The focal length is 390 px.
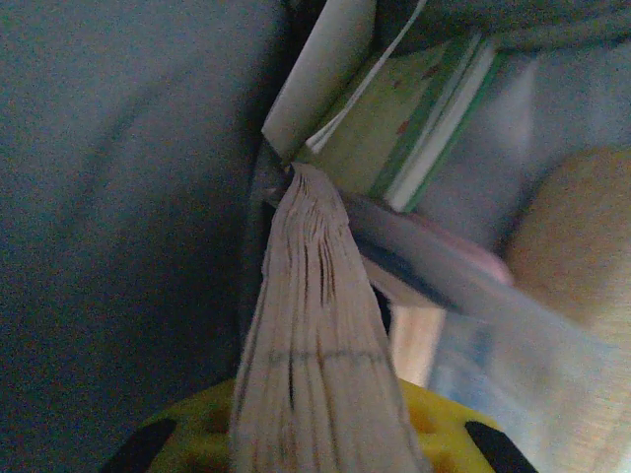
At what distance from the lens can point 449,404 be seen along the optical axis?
0.227 ft

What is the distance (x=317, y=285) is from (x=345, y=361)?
0.016 m

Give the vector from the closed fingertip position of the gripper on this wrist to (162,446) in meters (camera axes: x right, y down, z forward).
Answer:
(-0.024, -0.003, -0.037)

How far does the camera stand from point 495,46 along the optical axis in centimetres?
15.1

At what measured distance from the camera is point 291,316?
69 mm

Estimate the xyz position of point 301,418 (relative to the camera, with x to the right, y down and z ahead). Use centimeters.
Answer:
(-0.3, 2.7, 5.5)

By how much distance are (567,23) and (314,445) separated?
149 millimetres

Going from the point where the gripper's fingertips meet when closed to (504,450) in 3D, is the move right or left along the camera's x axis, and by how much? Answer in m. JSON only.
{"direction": "right", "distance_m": 0.027}

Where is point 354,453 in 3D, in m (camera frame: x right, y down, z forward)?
(0.005, 0.031, 0.054)

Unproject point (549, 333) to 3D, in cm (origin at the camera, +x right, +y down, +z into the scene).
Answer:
(6.7, 2.9, 11.1)

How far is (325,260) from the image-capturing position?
8.1 centimetres

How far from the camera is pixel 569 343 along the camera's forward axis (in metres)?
0.111

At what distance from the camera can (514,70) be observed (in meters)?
0.149

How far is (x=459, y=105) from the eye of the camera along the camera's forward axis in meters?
0.156

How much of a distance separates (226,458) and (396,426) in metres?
0.026

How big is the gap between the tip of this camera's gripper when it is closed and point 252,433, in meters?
0.040

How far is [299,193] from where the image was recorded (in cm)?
9.9

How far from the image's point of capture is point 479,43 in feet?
0.500
